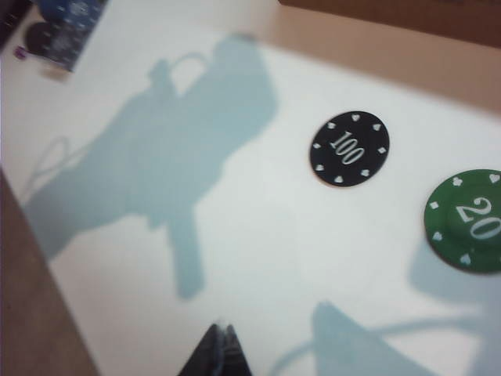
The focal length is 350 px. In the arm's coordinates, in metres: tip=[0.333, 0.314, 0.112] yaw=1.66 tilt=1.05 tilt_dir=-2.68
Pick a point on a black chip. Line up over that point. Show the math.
Black chip: at (350, 148)
Spot straight below the gripper: (324, 331)
Error right in the picture ≈ 0.019 m
Error up in the picture ≈ 0.082 m
Picture right, in the arm's axes = (cos(yaw), sin(yaw)) = (cos(1.66), sin(1.66)) = (-0.089, 0.996)
Picture up, in the arm's axes = (-sin(yaw), cos(yaw)) = (-0.996, -0.089)
Move = error right × picture right + error up × picture up = 0.019 × (-0.089, 0.996) + 0.082 × (-0.996, -0.089) = (-0.083, 0.012) m
New position = tip + move = (0.333, 0.314) + (-0.083, 0.012) = (0.250, 0.326) m
Length of the move = √((-0.083)² + 0.012²) = 0.084 m
Lined up before the move (within 0.02 m)? 0.084 ≥ 0.02, so no
